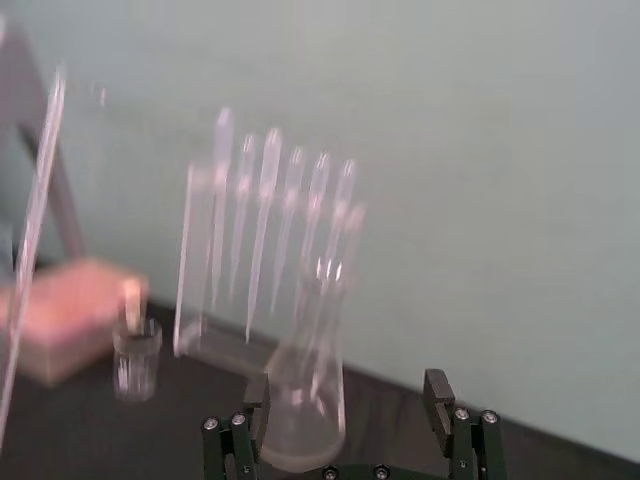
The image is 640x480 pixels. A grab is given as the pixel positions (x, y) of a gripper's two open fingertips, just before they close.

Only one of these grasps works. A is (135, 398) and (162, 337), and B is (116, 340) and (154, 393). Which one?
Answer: B

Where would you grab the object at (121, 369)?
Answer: [[89, 362], [180, 365]]

